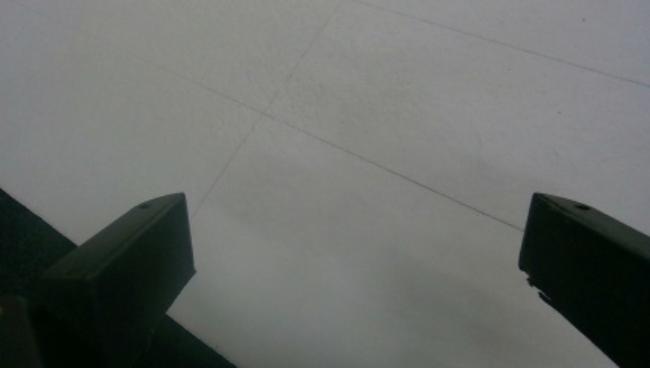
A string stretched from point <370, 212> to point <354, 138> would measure 4.0 cm.
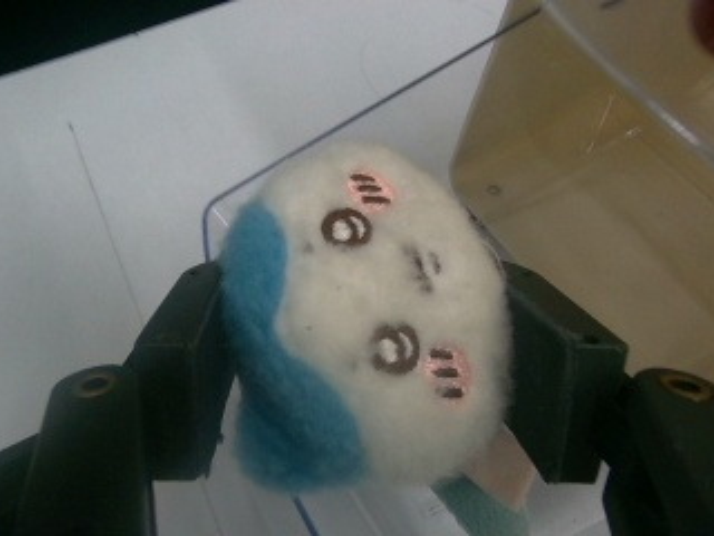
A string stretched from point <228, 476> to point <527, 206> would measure 14.5 cm.
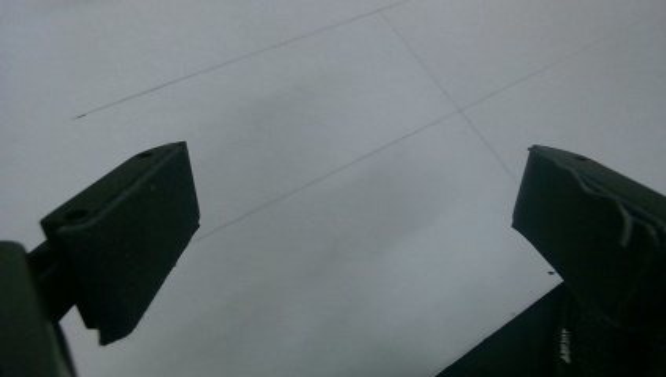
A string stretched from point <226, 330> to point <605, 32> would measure 32.1 cm.
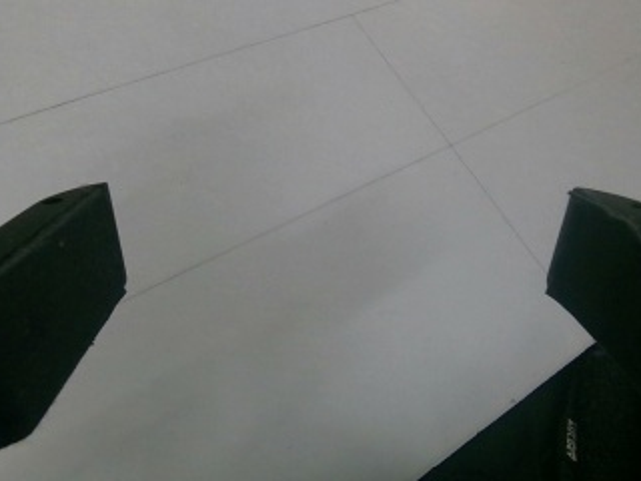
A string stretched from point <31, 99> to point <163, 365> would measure 13.0 cm.
